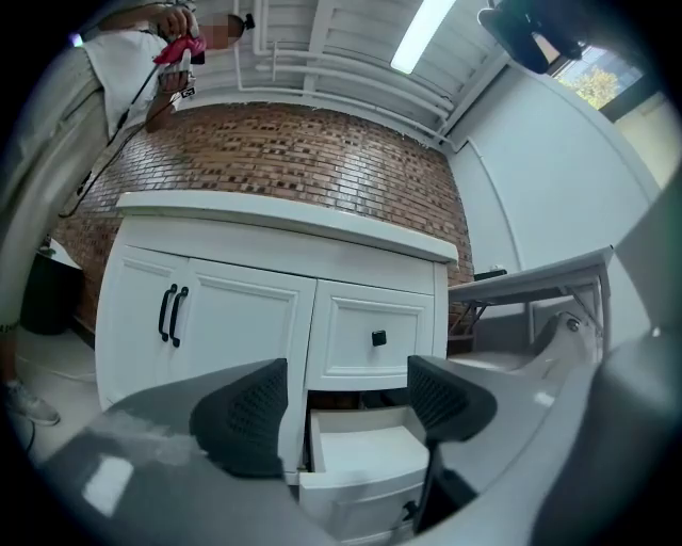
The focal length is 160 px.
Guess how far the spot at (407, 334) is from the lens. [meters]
Approximately 0.335 m.
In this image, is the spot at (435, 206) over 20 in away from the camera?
Yes.
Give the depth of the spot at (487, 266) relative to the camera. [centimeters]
Approximately 91.5 cm.
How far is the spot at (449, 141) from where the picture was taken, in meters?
Approximately 1.200 m.
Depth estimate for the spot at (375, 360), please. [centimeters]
Approximately 30.8 cm.
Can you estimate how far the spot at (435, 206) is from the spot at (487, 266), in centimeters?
Approximately 58.0 cm.
